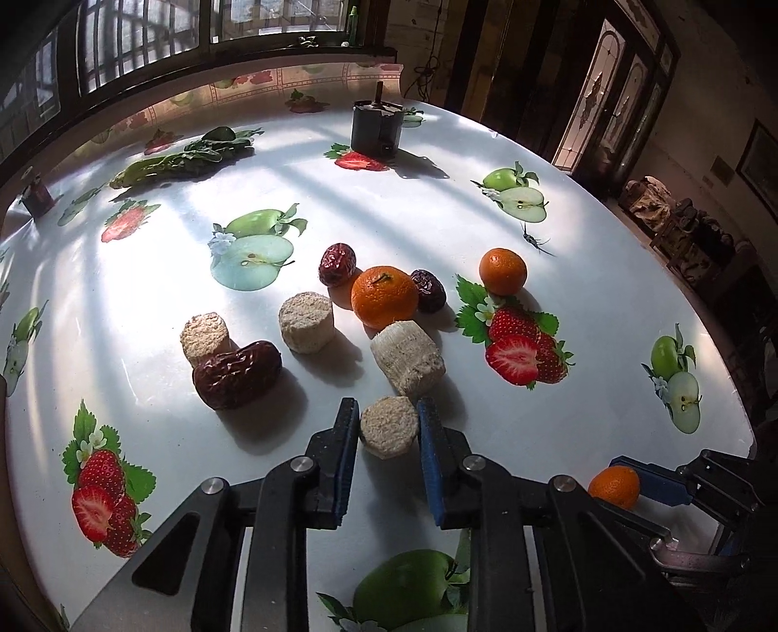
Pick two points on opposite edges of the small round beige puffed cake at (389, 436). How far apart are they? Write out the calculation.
Physical size: about 2.4 cm
Opposite edges: (389, 396), (389, 459)
Size in the image = 459 - 396 = 63 px
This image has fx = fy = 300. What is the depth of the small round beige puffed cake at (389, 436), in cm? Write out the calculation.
Distance from the camera = focal length * physical size / size in the image = 300 * 2.4 / 63 = 11.4 cm
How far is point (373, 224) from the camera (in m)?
0.219
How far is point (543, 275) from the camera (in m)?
0.214
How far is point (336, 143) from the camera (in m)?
0.314
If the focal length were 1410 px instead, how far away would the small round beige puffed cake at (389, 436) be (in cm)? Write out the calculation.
Distance from the camera = focal length * physical size / size in the image = 1410 * 2.4 / 63 = 53.7 cm
